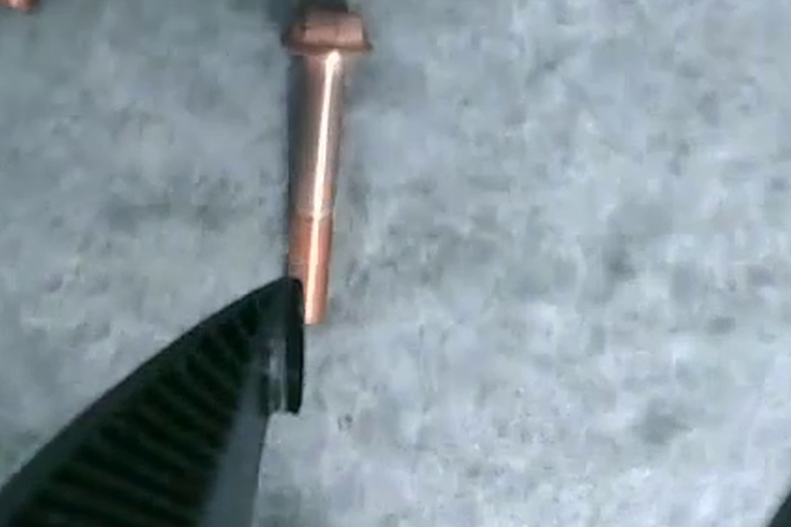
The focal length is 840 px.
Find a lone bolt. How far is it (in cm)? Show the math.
Location: (317, 157)
Endpoints: (327, 8), (327, 302)
Size in the image = 302 - 8 = 294 px
Actual size ≈ 7.1 cm
Distance = focal length × actual size / size in the image = 840 × 7.1 / 294 = 20.3 cm
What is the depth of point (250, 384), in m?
0.102
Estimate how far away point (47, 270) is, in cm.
20.2
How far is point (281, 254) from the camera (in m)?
0.201
